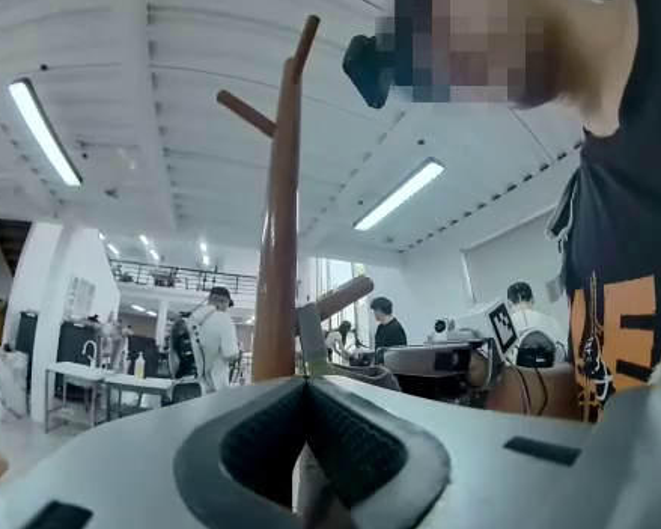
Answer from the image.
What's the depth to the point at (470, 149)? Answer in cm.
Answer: Roughly 193.8 cm.
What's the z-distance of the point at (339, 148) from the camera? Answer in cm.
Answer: Roughly 192.0 cm.
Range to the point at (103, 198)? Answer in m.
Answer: Roughly 2.080 m.
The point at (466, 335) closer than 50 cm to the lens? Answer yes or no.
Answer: Yes.
